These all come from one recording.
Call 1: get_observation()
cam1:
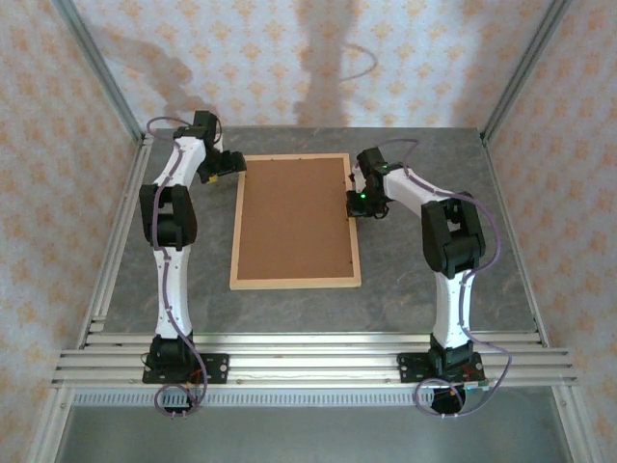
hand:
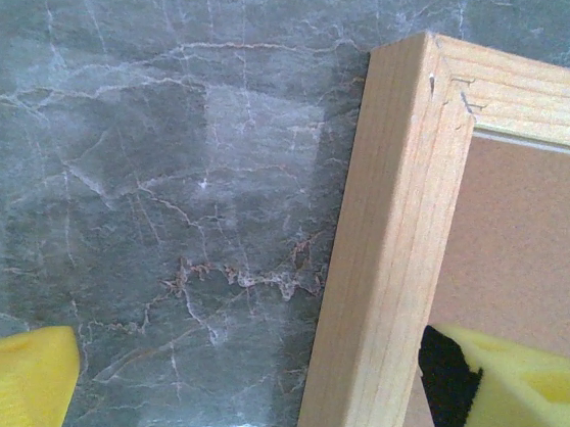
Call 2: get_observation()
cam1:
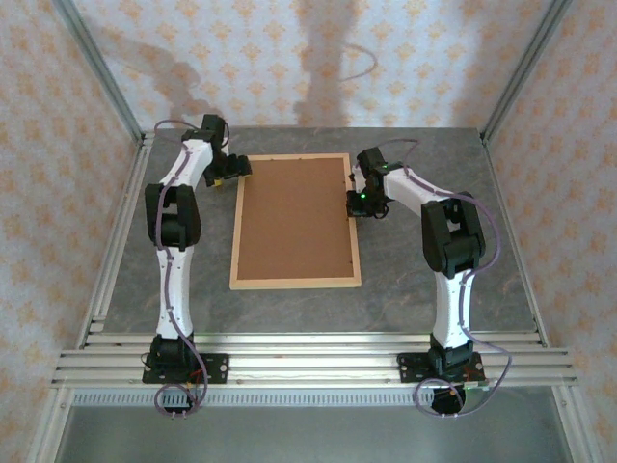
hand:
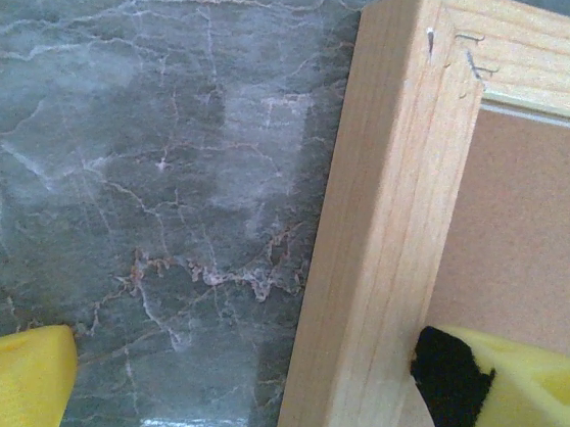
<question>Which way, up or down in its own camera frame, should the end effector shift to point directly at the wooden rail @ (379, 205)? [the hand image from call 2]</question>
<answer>Head up to aim at the wooden rail @ (379, 205).</answer>
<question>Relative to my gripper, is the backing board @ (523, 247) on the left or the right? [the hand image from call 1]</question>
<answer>Should be right.</answer>
